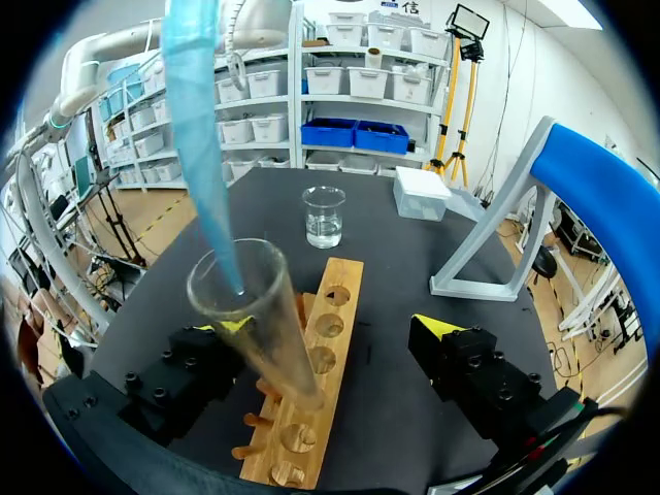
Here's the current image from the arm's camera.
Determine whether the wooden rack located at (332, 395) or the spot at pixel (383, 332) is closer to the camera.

the wooden rack located at (332, 395)

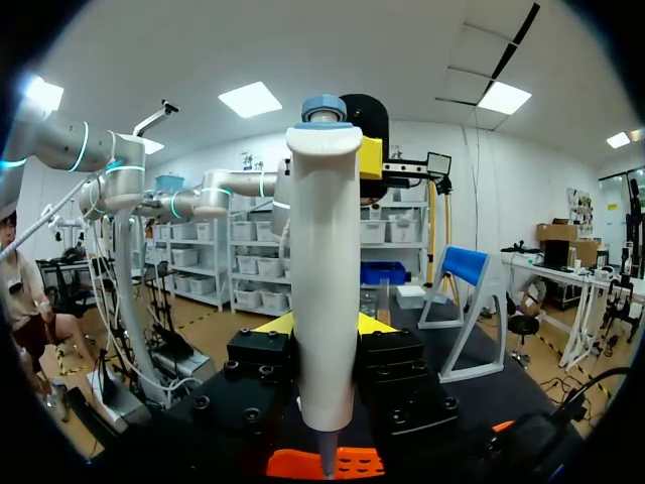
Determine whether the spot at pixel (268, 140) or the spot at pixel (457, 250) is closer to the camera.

the spot at pixel (457, 250)

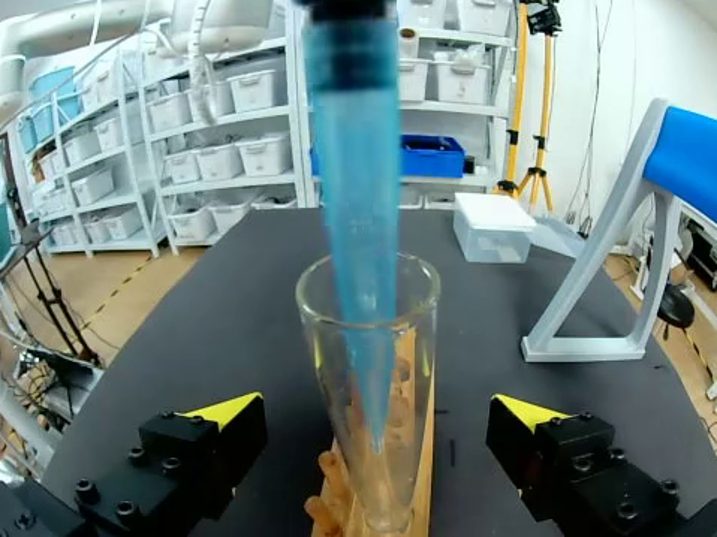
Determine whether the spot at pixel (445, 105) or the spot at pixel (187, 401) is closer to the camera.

the spot at pixel (187, 401)

